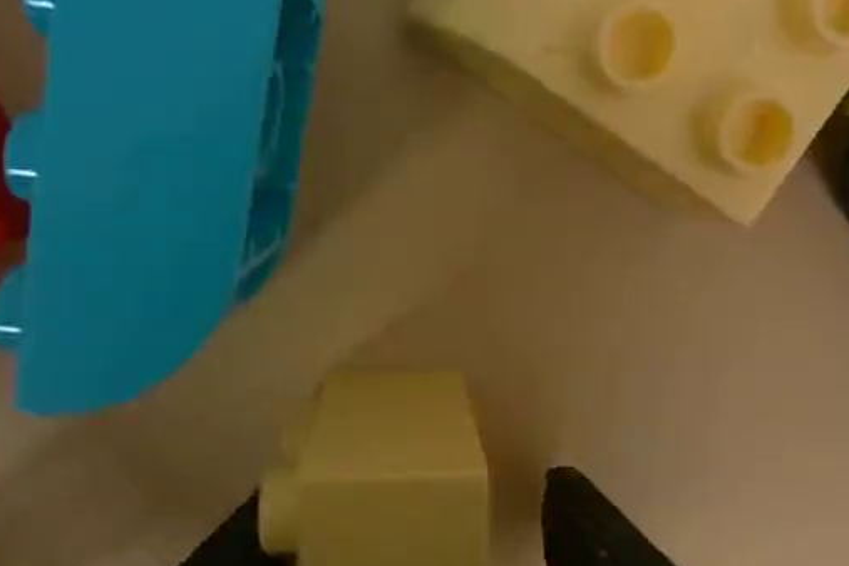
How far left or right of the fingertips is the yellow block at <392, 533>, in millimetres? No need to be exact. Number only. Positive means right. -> -3
